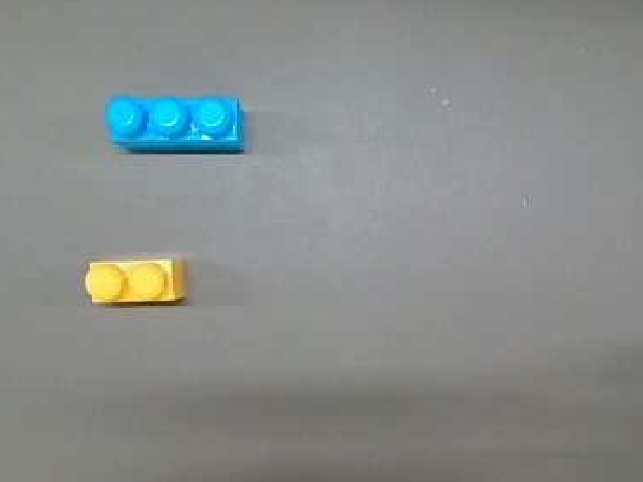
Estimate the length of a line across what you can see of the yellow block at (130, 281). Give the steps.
Actual size ≈ 7.0 cm
Edges: (85, 283), (182, 279)
Size in pixels = √((182 - 85)² + (283 - 279)²) = 97 px
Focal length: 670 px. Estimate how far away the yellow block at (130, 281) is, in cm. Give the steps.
Depth = focal length · actual size / size in pixels = 670 · 7.0 / 97 = 48.4 cm
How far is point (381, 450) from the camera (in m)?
0.559
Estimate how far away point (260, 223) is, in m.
0.537
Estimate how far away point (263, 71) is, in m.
0.524
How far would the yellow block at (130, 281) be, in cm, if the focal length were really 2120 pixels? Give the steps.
Depth = focal length · actual size / size in pixels = 2120 · 7.0 / 97 = 153.0 cm
